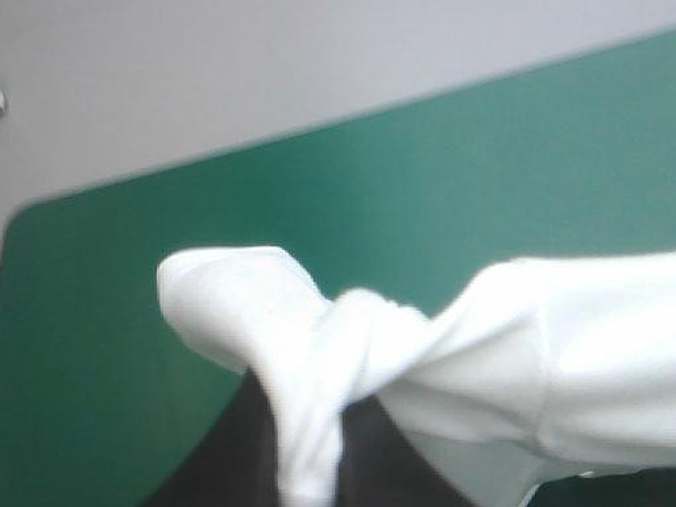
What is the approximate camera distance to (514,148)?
581 mm

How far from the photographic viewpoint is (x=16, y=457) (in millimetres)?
517

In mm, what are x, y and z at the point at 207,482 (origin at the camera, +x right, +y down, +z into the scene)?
(-15, 27, 76)

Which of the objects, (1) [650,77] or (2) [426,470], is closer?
(2) [426,470]

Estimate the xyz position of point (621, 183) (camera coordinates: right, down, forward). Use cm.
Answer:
(22.8, -5.7, 54.2)

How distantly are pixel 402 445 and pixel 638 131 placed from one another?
1.814 feet

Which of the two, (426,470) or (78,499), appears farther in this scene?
(78,499)

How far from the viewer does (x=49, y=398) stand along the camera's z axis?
540 mm

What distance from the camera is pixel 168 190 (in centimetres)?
63.5

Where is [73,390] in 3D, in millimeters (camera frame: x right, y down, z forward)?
(-220, 114, 539)

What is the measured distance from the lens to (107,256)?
1.988ft

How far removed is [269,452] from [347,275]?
18.20 inches

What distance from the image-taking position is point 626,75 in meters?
0.598

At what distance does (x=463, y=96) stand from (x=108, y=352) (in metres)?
0.398

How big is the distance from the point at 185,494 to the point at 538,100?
58.9 cm

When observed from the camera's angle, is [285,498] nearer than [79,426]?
Yes

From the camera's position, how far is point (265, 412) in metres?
0.093

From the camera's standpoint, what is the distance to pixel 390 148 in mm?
608

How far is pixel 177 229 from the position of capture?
60.7 cm

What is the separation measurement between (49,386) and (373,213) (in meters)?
0.313

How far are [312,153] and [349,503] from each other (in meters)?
0.564
